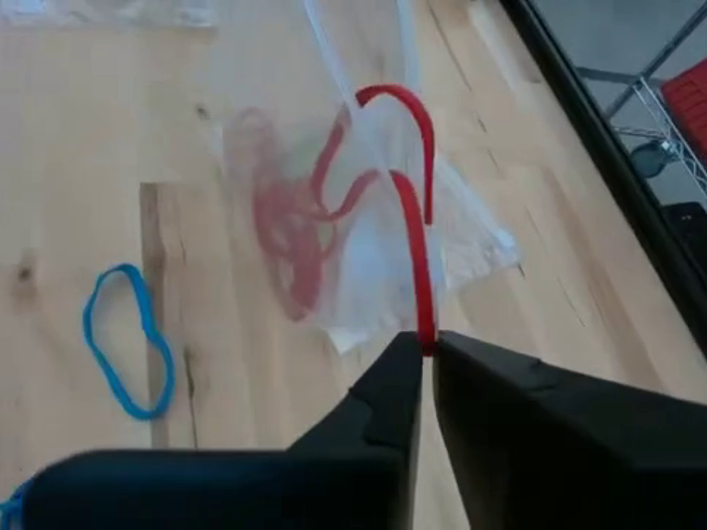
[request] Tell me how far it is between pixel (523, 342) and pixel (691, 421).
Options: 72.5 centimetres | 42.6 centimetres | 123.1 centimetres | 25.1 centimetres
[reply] 25.1 centimetres
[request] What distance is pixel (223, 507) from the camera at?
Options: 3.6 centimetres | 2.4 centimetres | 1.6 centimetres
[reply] 3.6 centimetres
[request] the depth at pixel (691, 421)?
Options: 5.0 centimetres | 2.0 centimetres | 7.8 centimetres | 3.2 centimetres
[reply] 5.0 centimetres
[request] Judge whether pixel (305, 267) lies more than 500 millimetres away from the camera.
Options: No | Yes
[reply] No
